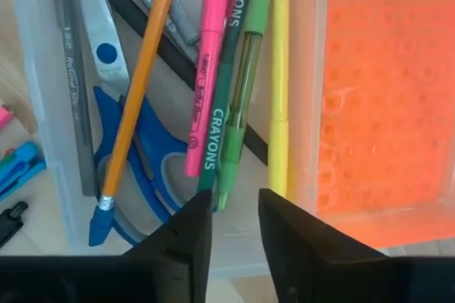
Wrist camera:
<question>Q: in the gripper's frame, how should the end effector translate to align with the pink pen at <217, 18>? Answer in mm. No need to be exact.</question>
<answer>left by 7 millimetres; up by 71 millimetres</answer>
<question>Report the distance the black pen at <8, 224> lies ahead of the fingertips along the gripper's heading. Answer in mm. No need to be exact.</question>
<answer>40 millimetres</answer>
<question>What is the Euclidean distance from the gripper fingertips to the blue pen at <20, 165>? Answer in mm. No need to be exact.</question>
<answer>122 millimetres</answer>
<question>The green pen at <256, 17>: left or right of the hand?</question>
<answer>right</answer>
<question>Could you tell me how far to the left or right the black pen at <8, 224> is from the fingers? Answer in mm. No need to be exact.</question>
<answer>left by 130 millimetres</answer>
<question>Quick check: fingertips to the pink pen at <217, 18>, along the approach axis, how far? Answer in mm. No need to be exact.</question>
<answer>57 millimetres</answer>
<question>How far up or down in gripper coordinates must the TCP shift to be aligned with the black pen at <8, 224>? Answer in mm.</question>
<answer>down by 40 millimetres</answer>
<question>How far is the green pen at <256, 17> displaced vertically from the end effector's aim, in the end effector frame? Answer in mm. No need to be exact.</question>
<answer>up by 72 millimetres</answer>
